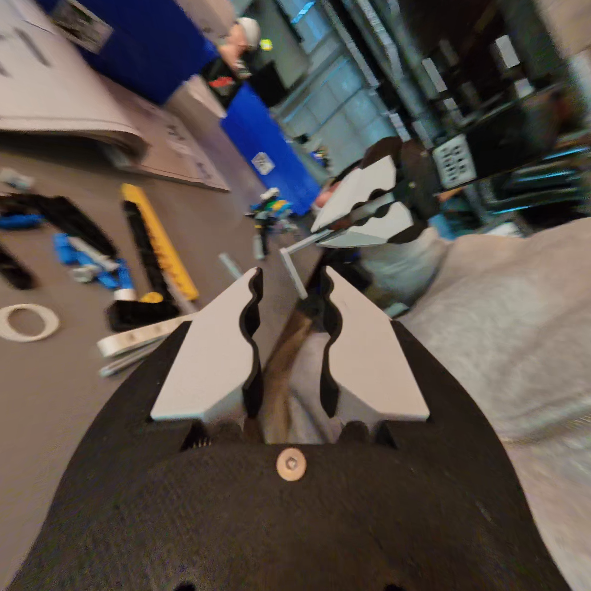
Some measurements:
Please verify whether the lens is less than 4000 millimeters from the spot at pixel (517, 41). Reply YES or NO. YES
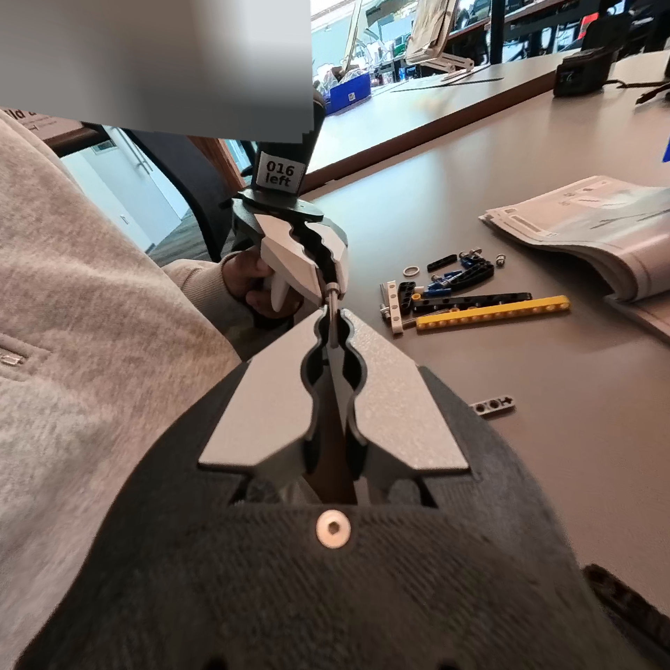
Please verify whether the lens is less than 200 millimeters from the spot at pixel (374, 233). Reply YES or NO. NO
